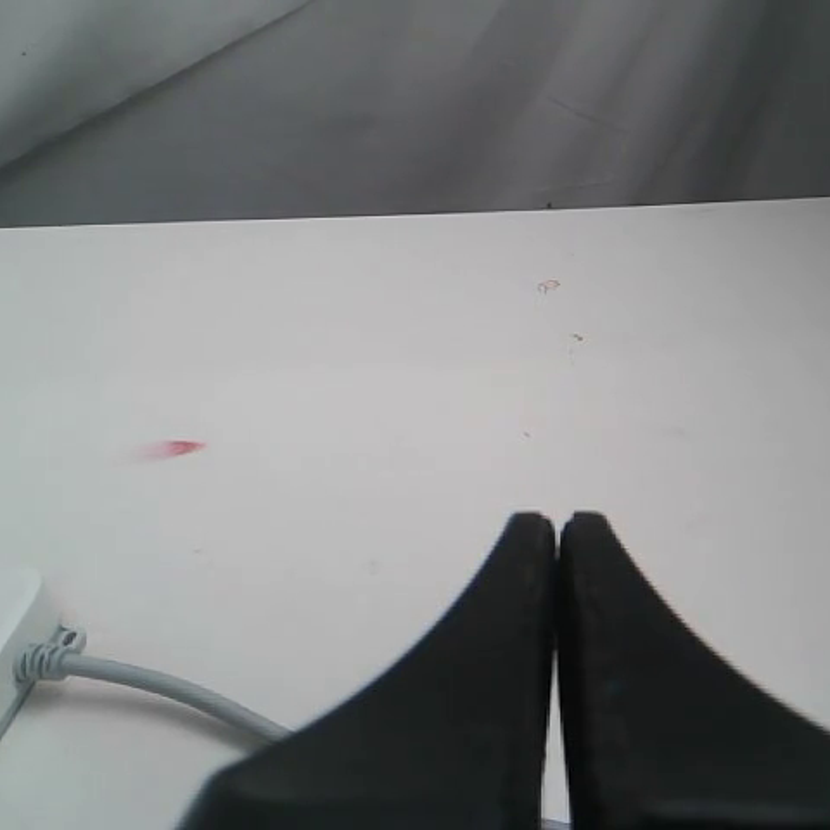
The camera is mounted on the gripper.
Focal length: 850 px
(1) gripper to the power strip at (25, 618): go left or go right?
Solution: Left.
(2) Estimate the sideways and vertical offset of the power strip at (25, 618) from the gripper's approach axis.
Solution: Left 181 millimetres, down 109 millimetres.
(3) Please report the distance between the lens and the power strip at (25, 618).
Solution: 300 millimetres.
